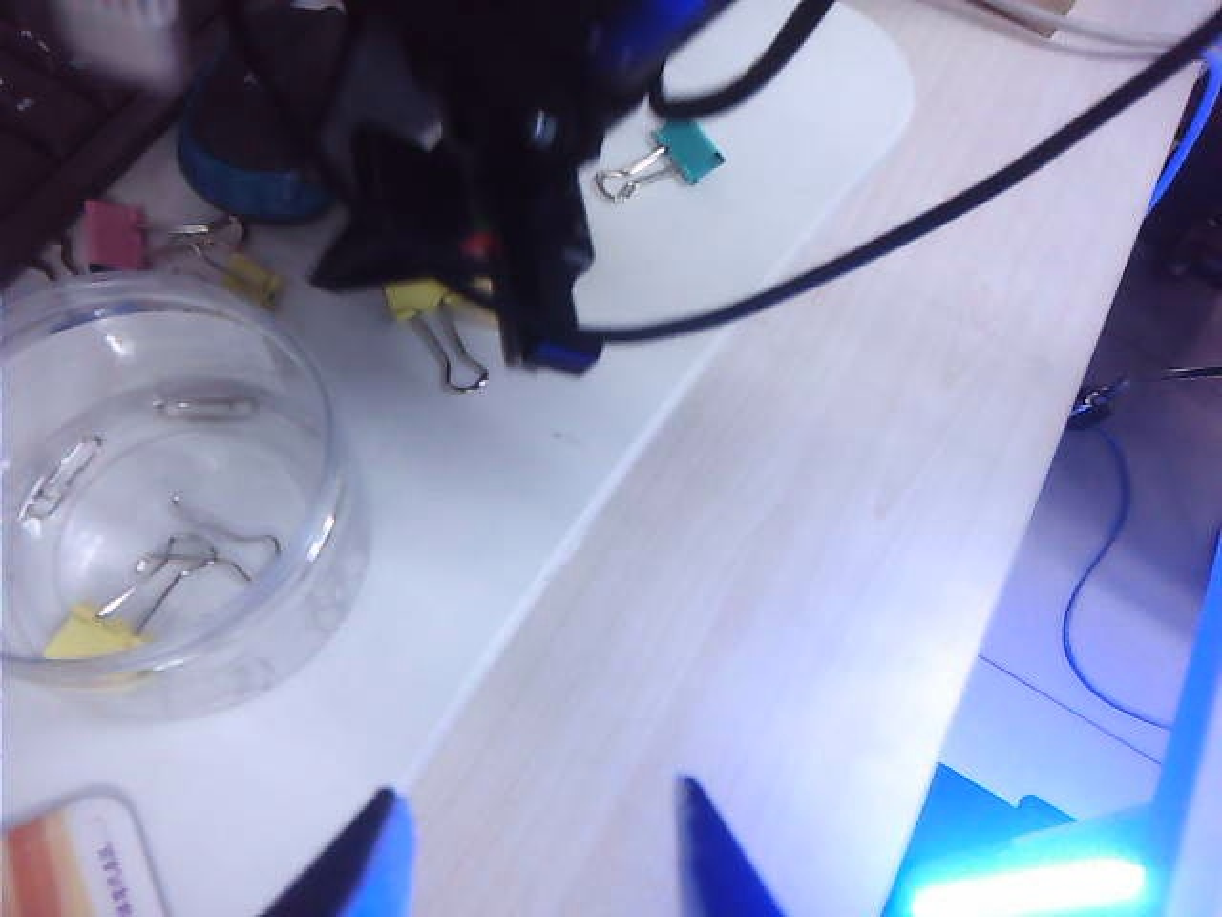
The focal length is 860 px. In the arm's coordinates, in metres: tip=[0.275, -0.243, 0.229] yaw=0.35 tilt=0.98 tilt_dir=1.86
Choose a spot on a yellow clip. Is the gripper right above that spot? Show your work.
Yellow clip: at (86, 635)
Spot straight below the gripper: (527, 873)
Offset right in the image ≈ -0.120 m
Offset up in the image ≈ 0.052 m
Image right, in the arm's axes = (cos(yaw), sin(yaw)) = (cos(0.35), sin(0.35)) = (0.939, 0.343)
Image up, in the arm's axes = (-sin(yaw), cos(yaw)) = (-0.343, 0.939)
Move = offset right × image right + offset up × image up = -0.120 × (0.939, 0.343) + 0.052 × (-0.343, 0.939) = (-0.131, 0.008) m
Target = tip + move = (0.275, -0.243) + (-0.131, 0.008) = (0.144, -0.235) m
Length of the move = √((-0.131)² + 0.008²) = 0.131 m
Lined up (within 0.02 m)? 0.131 ≥ 0.02, so no
